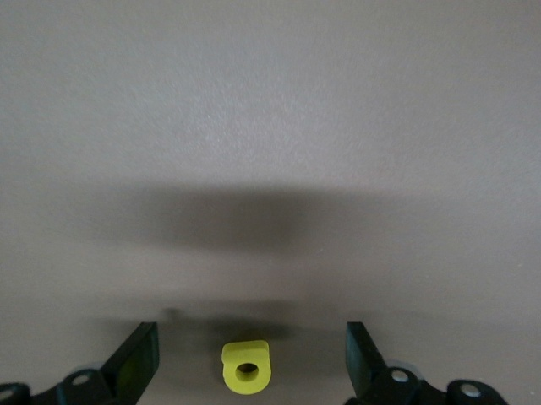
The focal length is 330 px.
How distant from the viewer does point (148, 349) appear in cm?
14.0

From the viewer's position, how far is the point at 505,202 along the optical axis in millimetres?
172

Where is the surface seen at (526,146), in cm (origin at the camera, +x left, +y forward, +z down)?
(-13.2, 16.9, -3.1)

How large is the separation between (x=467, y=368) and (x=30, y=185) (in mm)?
249

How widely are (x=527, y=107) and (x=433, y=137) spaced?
5.1 cm

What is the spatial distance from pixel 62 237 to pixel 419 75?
19.5cm

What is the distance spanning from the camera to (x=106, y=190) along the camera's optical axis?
160 mm

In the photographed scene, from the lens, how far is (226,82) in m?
0.157

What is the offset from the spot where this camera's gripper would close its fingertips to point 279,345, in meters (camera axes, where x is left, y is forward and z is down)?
(-0.014, 0.010, 0.012)

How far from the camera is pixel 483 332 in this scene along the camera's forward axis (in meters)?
0.180

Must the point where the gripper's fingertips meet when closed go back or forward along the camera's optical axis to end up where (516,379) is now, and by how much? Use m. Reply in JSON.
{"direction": "forward", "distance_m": 0.020}

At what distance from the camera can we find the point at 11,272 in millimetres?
161

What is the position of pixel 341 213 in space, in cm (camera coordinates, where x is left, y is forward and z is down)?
(-3.5, 16.8, 0.4)

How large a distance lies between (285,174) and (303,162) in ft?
0.035

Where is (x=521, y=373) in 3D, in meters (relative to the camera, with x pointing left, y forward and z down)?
(-0.140, 0.184, 0.095)

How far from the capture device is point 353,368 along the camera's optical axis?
13.4cm

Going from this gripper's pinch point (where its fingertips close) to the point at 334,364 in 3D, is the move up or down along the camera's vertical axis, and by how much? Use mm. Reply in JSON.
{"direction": "down", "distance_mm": 24}

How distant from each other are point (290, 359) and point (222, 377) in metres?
0.038

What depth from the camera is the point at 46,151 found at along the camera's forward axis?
0.511 feet

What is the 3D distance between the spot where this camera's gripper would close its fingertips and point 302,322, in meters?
0.027

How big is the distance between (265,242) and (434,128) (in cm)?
10.4

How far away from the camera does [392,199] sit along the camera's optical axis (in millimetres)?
168
